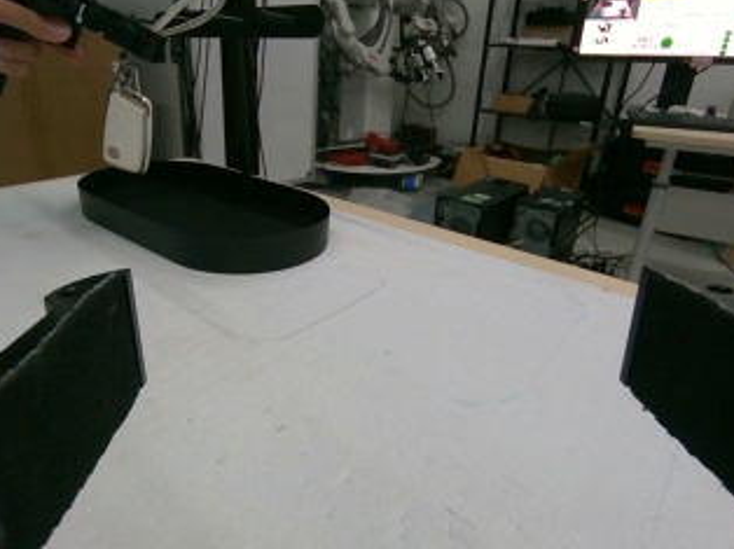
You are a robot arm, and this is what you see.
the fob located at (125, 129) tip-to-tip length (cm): 8
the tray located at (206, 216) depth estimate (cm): 53
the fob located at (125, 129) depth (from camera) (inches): 16
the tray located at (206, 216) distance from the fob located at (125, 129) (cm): 13
